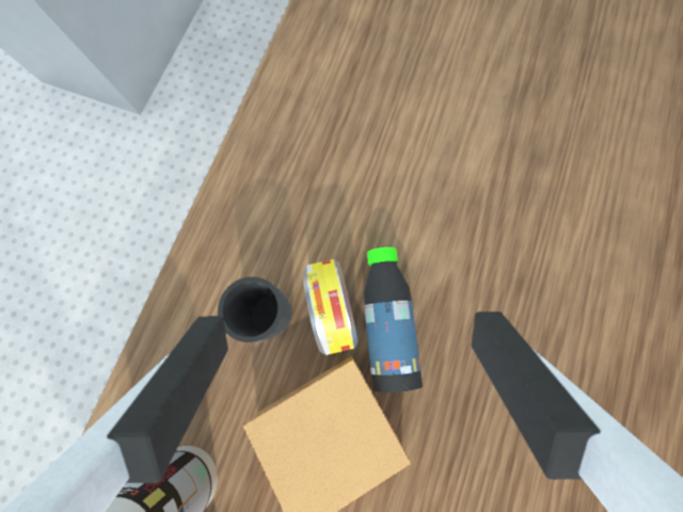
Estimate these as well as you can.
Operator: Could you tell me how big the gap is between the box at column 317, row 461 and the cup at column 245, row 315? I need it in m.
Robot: About 0.053 m.
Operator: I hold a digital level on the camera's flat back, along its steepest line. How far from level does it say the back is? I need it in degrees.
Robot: About 13 degrees.
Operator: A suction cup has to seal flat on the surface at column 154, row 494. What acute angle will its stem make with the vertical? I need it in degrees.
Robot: About 90 degrees.
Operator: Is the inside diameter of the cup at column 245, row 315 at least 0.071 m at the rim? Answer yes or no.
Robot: No.
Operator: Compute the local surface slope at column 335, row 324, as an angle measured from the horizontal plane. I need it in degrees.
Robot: About 27 degrees.
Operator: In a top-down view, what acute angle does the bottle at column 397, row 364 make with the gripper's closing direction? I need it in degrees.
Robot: About 86 degrees.
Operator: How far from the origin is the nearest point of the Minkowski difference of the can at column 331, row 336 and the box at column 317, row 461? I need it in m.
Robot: About 0.009 m.
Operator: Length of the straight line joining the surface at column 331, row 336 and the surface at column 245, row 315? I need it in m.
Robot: About 0.105 m.
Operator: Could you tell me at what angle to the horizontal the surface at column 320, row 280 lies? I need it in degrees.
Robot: About 29 degrees.
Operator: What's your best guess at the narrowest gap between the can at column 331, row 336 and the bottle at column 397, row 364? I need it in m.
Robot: About 0.012 m.
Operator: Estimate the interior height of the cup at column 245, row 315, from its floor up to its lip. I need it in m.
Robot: About 0.079 m.
